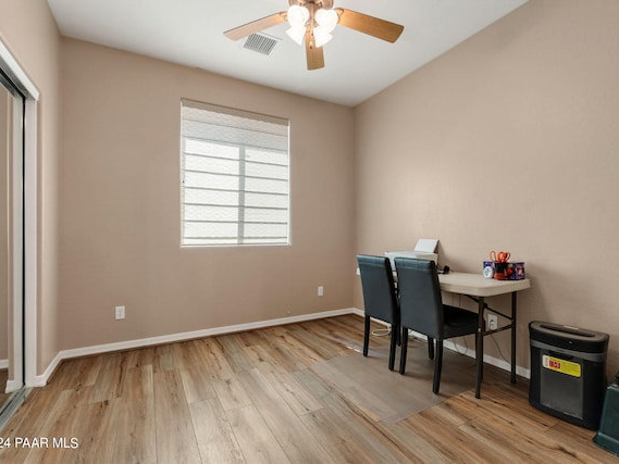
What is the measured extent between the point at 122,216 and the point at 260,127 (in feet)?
5.65

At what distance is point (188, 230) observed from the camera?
3281 millimetres

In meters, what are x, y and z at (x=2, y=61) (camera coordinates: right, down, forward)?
(-1.66, -0.93, 1.76)

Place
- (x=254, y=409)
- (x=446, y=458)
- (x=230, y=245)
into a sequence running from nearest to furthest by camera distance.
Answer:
1. (x=446, y=458)
2. (x=254, y=409)
3. (x=230, y=245)

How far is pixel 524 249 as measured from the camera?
7.61 ft

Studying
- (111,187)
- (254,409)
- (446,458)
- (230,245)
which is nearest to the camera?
(446,458)

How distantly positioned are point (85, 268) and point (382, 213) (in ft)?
9.96

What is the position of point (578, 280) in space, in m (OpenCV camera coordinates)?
(1.78, 0.32, 2.03)

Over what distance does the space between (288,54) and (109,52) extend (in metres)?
1.63

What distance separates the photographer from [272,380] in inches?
91.9

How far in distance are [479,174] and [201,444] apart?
2751mm

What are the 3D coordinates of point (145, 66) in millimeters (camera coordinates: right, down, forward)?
(-1575, -1588, 3072)

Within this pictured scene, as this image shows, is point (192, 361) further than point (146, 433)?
Yes

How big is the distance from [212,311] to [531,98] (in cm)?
339

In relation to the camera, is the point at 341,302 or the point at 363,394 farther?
the point at 341,302

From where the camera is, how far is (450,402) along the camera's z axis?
2.00m

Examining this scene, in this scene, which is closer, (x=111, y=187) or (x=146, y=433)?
(x=146, y=433)

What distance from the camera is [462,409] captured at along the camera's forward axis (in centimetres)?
193

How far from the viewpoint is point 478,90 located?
2.65 meters

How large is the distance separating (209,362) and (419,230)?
233 centimetres

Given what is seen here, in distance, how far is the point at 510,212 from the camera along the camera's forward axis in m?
2.41

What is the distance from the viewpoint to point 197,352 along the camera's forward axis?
2879 mm

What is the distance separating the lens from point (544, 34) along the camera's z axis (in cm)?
219
